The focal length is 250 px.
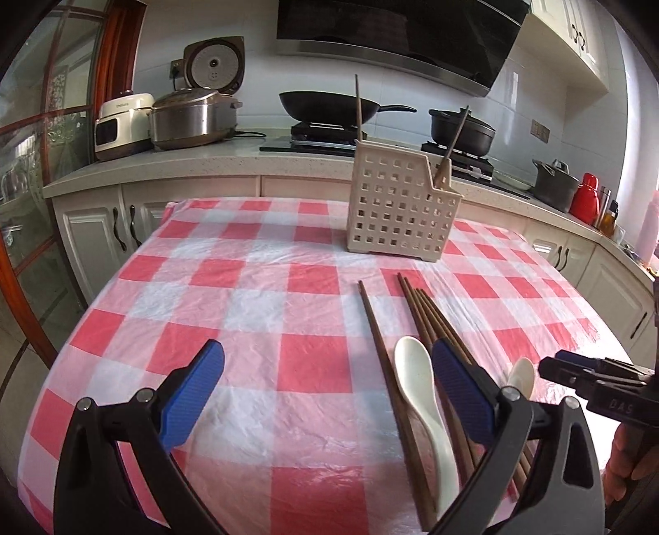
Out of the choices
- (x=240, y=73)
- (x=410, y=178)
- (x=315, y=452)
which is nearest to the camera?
(x=315, y=452)

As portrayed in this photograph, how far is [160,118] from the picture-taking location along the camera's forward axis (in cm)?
52.0

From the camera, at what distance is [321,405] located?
16.2 cm

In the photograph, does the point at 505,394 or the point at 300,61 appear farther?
the point at 300,61

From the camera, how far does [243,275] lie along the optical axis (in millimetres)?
279

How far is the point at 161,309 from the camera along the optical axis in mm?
216

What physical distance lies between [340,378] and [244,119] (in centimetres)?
107.0

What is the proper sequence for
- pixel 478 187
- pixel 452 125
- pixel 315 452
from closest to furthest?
1. pixel 315 452
2. pixel 478 187
3. pixel 452 125

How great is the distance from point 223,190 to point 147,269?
28.6 centimetres

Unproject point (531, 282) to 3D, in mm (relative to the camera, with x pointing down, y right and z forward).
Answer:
(20, 359, 344)

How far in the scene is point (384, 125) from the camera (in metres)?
0.942

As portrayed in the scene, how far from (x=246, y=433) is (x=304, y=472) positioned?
45mm

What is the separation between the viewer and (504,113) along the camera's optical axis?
2.876 ft

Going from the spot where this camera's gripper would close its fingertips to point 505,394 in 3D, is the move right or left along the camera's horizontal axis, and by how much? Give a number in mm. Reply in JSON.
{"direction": "right", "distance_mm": 59}

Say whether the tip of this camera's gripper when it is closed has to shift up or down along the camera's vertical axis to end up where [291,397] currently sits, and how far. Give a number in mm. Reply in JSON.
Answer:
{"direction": "down", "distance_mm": 56}

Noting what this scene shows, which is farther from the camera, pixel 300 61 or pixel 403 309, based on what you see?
pixel 300 61

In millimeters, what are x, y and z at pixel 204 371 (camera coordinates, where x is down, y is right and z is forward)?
(41, -51, 90)

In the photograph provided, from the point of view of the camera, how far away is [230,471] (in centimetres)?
11.1

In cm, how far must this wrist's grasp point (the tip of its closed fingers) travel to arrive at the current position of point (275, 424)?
7.8

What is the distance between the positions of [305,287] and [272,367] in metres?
0.108

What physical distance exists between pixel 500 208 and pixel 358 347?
58.0 centimetres

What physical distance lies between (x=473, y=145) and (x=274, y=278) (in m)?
0.753

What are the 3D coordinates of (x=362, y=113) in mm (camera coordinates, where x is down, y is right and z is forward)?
(-439, 94, 610)

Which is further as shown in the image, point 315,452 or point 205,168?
point 205,168

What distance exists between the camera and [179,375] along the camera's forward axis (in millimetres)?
77

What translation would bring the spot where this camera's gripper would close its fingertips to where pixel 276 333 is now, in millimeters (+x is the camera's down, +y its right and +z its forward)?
(20, -46, 85)

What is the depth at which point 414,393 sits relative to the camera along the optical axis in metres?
0.163
